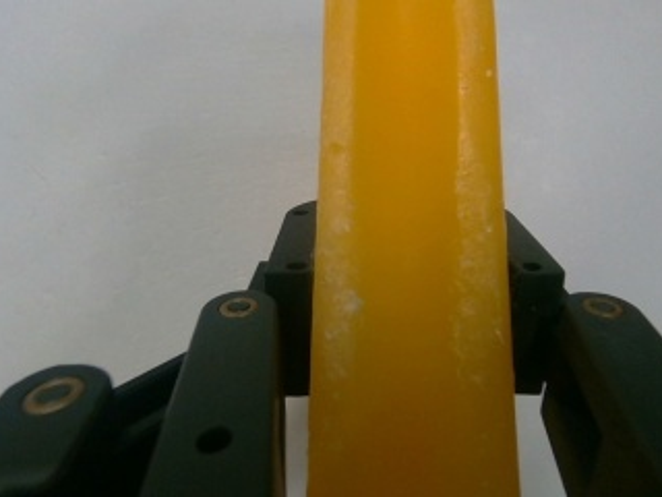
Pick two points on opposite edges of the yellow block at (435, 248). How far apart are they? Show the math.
Actual span ~ 3.0 cm
Opposite edges: (317, 248), (503, 248)
Apparent span = 503 - 317 = 186 px
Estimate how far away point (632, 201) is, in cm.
15.9
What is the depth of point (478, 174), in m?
0.07
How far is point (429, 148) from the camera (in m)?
0.07
